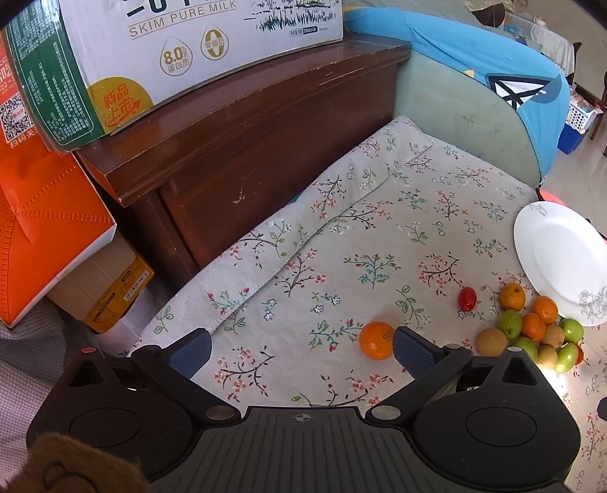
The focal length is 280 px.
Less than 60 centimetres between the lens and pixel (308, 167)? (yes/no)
yes
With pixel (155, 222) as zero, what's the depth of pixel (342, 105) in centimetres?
10.3 centimetres
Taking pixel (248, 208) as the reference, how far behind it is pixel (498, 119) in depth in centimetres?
7.4 centimetres
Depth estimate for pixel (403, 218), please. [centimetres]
33.4 centimetres
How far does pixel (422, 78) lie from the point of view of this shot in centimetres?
39.5 centimetres
